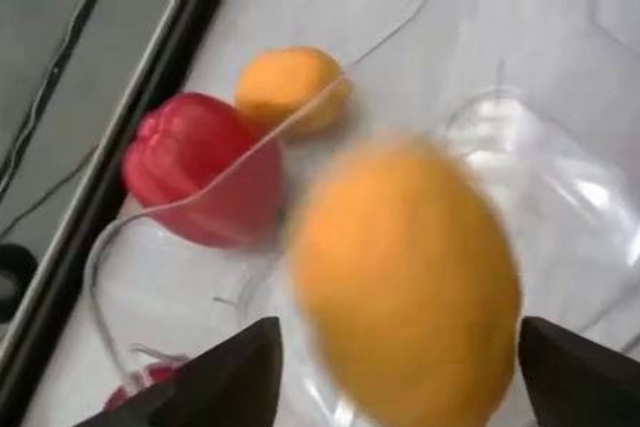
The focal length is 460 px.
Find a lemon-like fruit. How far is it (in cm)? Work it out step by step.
Pixel: (289, 73)
Edge pixels: (287, 118), (302, 47)
Size in the image = √((302 - 287)² + (118 - 47)²) = 73 px
Real size ≈ 4.5 cm
Depth = focal length × real size / size in the image = 460 × 4.5 / 73 = 28.4 cm
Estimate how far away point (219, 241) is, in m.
0.265
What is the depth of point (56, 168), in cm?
149.7
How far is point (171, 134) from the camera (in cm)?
23.9
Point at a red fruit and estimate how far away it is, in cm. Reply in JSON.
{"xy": [194, 137], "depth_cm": 23.9}
